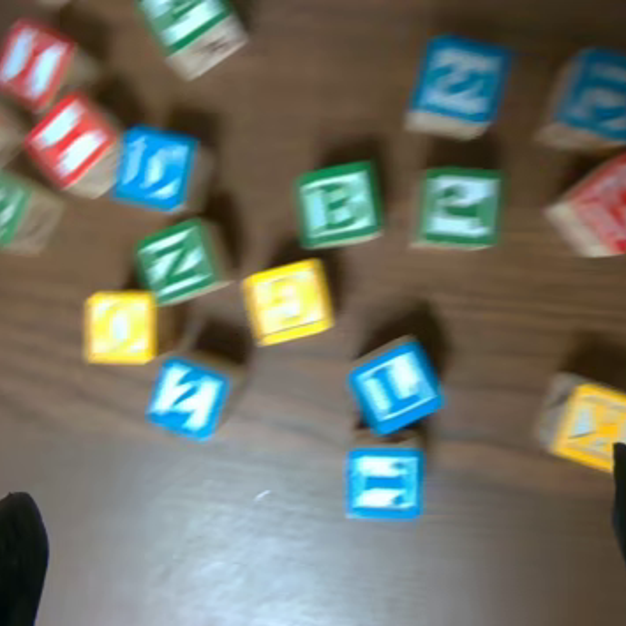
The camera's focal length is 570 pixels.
If I tell someone standing where the camera is to look left of the yellow block at [284, 290] to find the blue block at [381, 468], is that correct advice? -> No
If tape were laid horizontally from the left edge of the picture, which would it reach only using more tape, the blue block at [381, 468] or the yellow block at [284, 290]? -> The blue block
Were the photo printed and hung upside down on a wall, which of the yellow block at [284, 290] or the blue block at [381, 468] would be seen nearer the ceiling? -> The blue block
If fog creeps into the image from the top edge, which of the yellow block at [284, 290] or the blue block at [381, 468] is swallowed first? -> The yellow block
